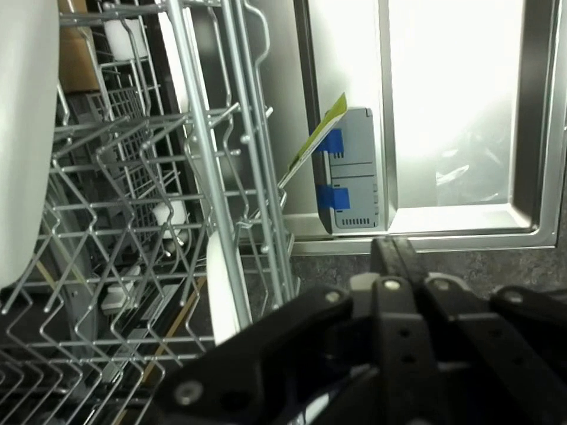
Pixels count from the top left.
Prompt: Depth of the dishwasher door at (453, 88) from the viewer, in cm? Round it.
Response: Depth: 65 centimeters.

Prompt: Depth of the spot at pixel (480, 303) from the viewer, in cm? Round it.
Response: Depth: 12 centimeters.

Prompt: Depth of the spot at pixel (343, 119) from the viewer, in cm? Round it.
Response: Depth: 68 centimeters.

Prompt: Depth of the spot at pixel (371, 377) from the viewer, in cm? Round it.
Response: Depth: 9 centimeters.

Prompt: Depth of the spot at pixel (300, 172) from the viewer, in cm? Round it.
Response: Depth: 76 centimeters.

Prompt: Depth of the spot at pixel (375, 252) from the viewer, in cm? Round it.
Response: Depth: 15 centimeters.

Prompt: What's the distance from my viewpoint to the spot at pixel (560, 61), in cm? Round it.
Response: Roughly 59 centimeters from the viewpoint.

